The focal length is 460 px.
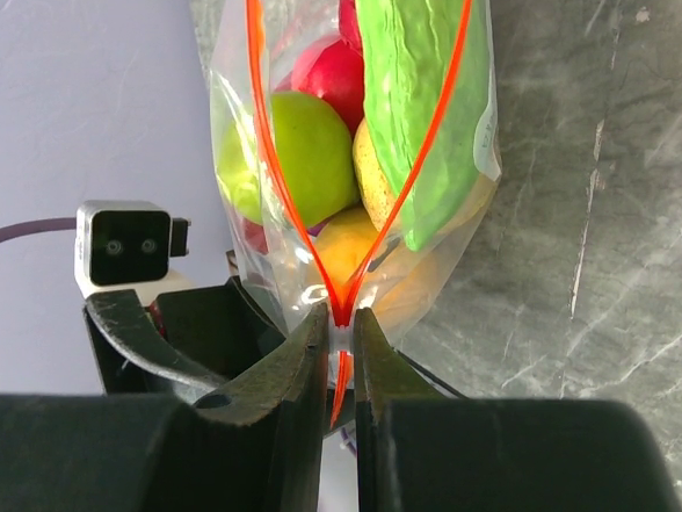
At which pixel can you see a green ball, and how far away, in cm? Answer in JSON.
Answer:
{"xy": [300, 159], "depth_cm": 20.5}

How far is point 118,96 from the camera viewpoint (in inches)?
22.09

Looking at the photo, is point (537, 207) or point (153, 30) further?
point (153, 30)

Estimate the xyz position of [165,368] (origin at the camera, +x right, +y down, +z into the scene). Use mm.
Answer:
(-68, 44, 178)

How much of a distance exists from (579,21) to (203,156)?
530 mm

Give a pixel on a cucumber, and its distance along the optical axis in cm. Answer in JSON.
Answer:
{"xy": [425, 113], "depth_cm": 16.4}

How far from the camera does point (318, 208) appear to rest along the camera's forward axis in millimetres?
216

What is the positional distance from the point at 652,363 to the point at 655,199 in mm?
83

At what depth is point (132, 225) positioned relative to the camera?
24.4cm

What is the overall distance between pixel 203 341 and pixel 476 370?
0.646 feet

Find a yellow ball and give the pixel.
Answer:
(349,243)

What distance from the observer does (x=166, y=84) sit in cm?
58.4

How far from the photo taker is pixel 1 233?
1.764 feet

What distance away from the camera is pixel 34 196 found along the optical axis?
0.544m

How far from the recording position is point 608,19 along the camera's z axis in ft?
0.612

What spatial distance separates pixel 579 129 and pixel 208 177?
53.2 cm

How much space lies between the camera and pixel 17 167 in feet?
1.732

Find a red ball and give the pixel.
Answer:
(329, 76)

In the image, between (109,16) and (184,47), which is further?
(184,47)

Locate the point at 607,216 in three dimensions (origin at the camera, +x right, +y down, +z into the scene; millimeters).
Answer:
(128, -19, 213)

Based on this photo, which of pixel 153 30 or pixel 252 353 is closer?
pixel 252 353
